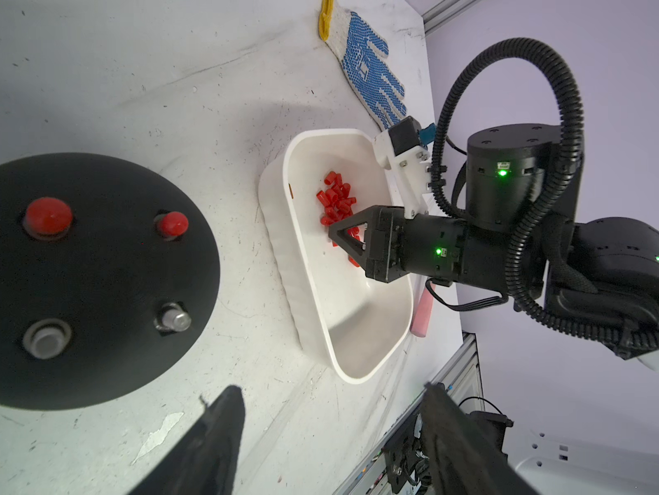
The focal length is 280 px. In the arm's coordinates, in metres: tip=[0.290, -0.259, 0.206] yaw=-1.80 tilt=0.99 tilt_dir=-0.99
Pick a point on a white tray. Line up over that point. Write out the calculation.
White tray: pixel (351, 312)
Going straight down, the gripper lands at: (169, 343)
Offset right in the image ≈ 0.218 m
Offset up in the image ≈ 0.015 m
Image right, in the arm's axes = (cos(yaw), sin(yaw)) = (cos(-1.80), sin(-1.80)) = (-0.227, -0.974)
Image up, in the arm's axes = (-sin(yaw), cos(yaw)) = (0.974, -0.227)
Move = offset right * image right + offset up * image up = 0.218 * (-0.227, -0.974) + 0.015 * (0.974, -0.227) = (-0.035, -0.216) m
Target = tip + move = (0.290, -0.259) + (-0.035, -0.216) = (0.255, -0.475) m
Length of the move = sqrt((-0.035)^2 + (-0.216)^2) = 0.219 m
Already lined up (within 0.02 m)? 0.219 >= 0.02, so no
